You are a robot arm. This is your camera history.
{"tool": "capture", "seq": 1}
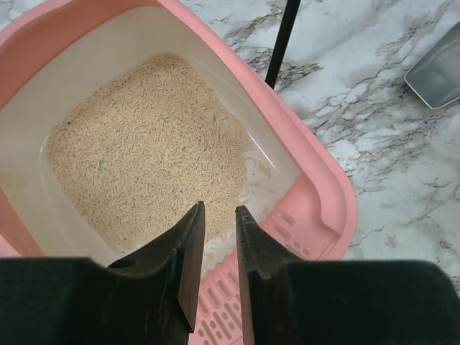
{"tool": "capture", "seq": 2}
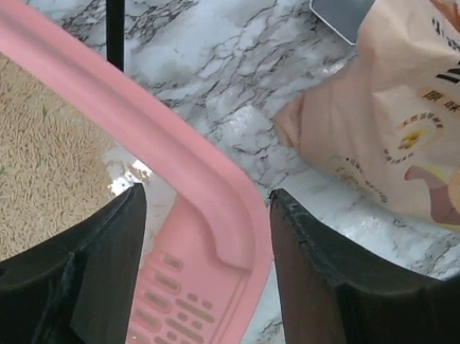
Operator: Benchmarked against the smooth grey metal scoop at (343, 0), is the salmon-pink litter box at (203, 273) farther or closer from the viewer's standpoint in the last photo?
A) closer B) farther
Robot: A
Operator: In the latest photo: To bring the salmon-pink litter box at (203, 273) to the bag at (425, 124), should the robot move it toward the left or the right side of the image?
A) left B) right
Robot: B
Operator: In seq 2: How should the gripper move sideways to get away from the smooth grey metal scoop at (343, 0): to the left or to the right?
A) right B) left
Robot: B
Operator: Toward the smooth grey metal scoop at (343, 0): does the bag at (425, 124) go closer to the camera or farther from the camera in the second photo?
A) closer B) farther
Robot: B
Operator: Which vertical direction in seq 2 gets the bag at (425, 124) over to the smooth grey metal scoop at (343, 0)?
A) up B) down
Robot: A
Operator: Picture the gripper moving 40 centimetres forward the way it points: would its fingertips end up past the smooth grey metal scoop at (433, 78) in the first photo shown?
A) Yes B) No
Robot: A
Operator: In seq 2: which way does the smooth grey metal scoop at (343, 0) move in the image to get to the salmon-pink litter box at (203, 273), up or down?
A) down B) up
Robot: A
